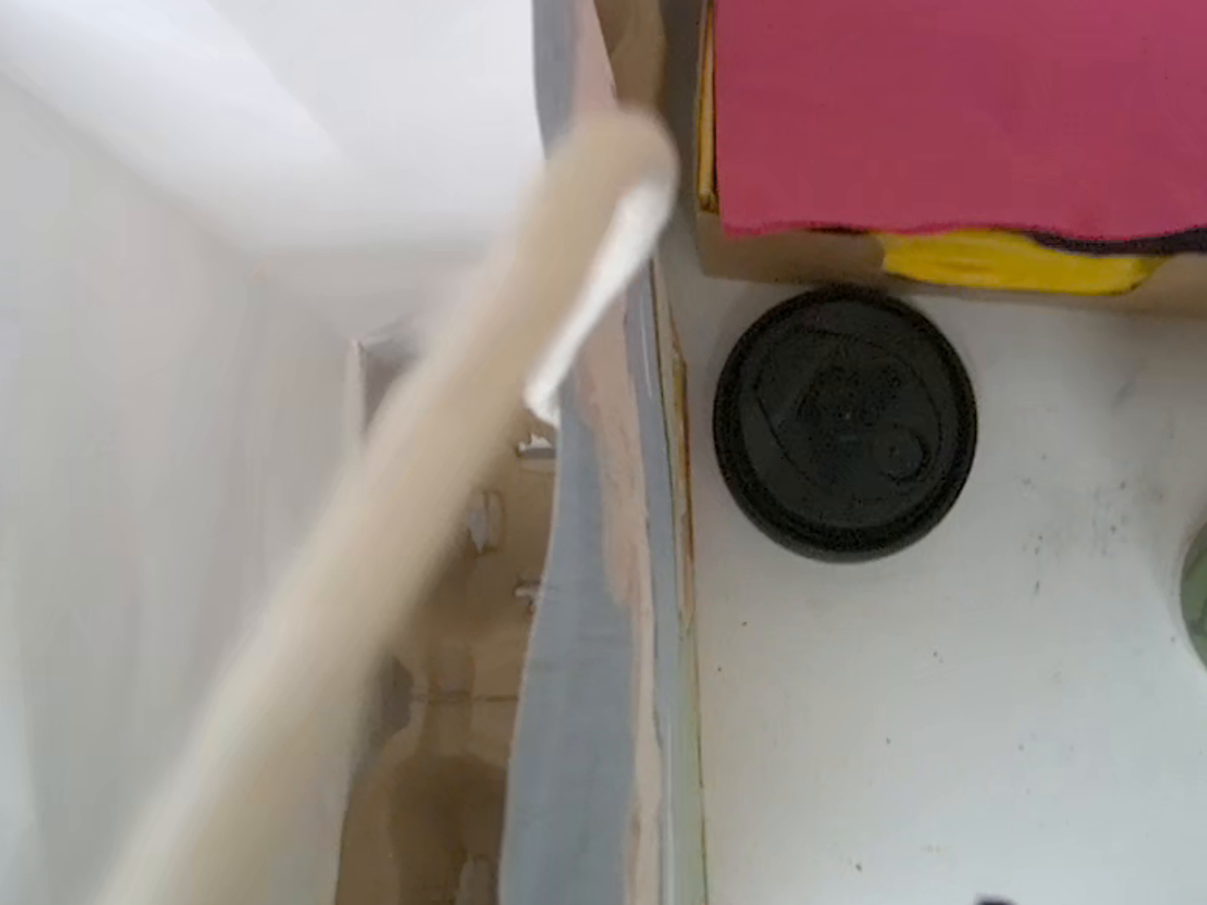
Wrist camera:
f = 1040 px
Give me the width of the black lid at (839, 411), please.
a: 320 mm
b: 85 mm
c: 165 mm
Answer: b
